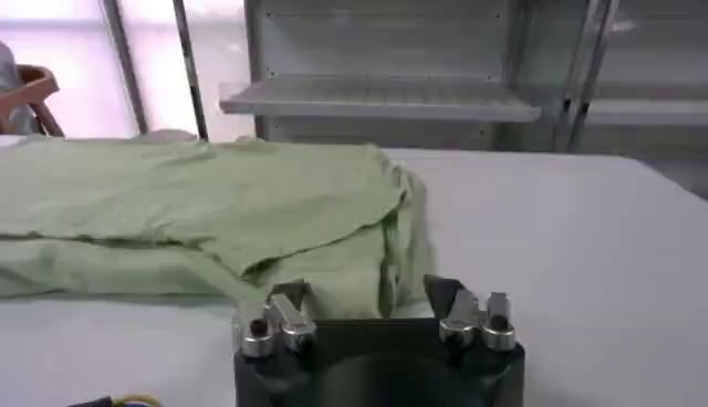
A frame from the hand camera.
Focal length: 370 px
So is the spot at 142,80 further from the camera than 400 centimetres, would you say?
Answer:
no
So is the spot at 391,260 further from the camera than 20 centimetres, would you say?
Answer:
yes
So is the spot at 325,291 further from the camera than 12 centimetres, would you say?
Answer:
yes
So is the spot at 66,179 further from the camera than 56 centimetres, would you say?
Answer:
no
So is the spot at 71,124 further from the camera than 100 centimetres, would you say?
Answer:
yes
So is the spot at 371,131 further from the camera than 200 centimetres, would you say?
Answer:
no
